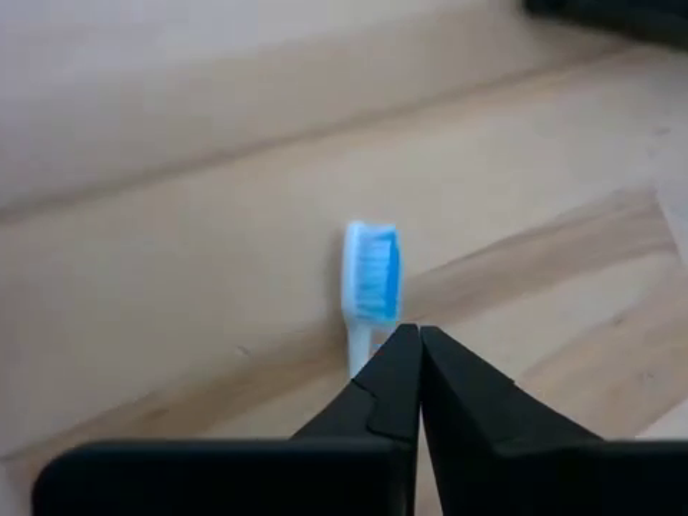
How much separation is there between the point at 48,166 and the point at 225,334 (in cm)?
6.4

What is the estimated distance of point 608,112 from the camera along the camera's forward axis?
0.181 m

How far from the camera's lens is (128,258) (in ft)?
0.420

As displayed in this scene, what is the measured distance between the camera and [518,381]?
0.152 meters

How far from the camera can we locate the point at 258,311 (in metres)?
0.134

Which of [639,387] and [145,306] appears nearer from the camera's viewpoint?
[145,306]

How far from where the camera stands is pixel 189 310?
0.130m

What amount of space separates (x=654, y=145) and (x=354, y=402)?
18.7cm

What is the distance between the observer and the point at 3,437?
0.115 meters

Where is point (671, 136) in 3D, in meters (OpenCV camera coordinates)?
(0.141, -0.052, 0.189)

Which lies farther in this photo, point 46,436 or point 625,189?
point 625,189

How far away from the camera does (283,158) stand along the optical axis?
0.470 feet

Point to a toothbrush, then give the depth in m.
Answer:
[370, 291], 0.135 m

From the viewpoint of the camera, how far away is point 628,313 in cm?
16.9

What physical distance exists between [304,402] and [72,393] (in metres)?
0.059

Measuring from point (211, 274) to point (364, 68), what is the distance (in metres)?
0.084

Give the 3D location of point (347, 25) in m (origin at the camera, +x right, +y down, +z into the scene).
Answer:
(0.001, -0.078, 0.156)
